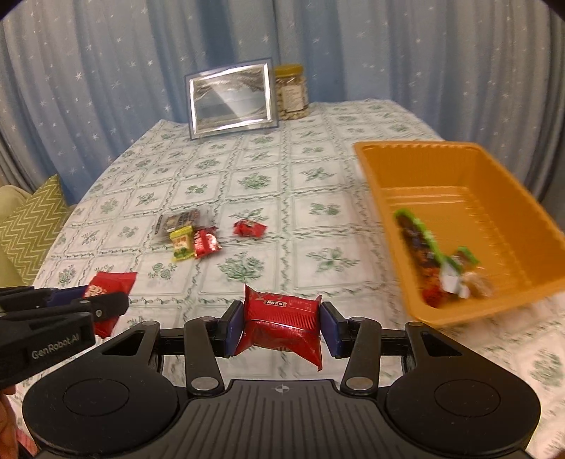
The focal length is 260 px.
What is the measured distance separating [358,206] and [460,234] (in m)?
0.140

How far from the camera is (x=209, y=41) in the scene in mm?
621

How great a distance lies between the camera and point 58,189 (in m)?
0.726

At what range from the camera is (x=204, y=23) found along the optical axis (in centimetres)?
57.1

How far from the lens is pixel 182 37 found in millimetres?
577

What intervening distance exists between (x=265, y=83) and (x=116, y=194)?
0.401m

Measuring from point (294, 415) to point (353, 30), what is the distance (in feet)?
2.849

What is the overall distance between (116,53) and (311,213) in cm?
86.6

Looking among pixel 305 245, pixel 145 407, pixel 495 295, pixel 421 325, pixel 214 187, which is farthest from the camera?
pixel 214 187

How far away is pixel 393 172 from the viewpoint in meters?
0.337

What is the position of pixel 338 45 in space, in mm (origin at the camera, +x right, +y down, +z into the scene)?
(172, -608, 626)

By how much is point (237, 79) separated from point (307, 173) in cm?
31.6

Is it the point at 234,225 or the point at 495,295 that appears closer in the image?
the point at 495,295

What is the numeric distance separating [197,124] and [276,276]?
0.474 meters

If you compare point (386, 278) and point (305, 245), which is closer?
point (386, 278)

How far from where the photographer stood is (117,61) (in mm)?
592

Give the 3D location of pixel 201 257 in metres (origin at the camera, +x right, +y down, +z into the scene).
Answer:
(-0.095, 0.015, 0.305)

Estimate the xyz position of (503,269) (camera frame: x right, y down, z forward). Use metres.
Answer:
(0.252, 0.029, 0.222)

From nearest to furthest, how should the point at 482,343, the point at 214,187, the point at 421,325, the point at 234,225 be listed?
the point at 421,325 < the point at 482,343 < the point at 234,225 < the point at 214,187

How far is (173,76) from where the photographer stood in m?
0.669

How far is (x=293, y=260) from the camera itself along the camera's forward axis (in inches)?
11.12

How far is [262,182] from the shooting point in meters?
0.402

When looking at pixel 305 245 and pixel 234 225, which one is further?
pixel 234 225
